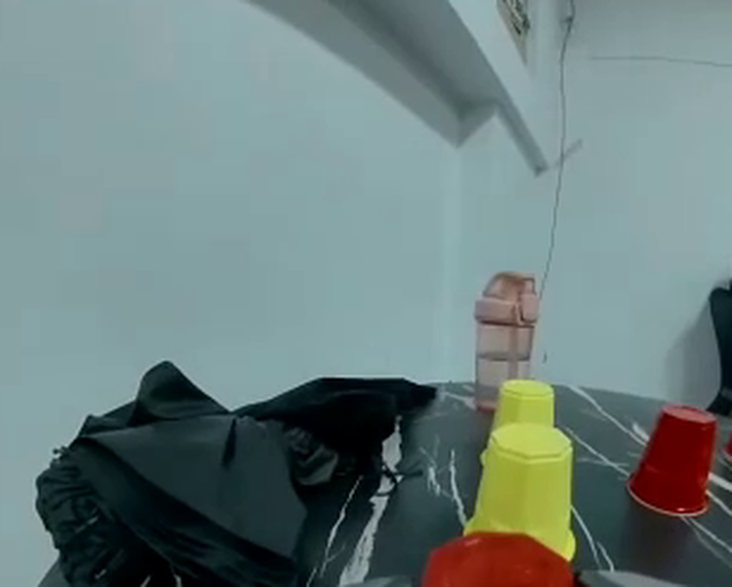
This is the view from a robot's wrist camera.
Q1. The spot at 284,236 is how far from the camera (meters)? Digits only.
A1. 0.621

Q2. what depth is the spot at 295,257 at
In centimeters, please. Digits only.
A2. 64.1

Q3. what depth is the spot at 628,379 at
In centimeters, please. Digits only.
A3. 131.1

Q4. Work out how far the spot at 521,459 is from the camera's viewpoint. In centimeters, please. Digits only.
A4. 15.4

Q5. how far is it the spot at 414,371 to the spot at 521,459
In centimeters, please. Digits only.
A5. 83.7

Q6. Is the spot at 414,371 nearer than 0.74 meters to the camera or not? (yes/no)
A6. no

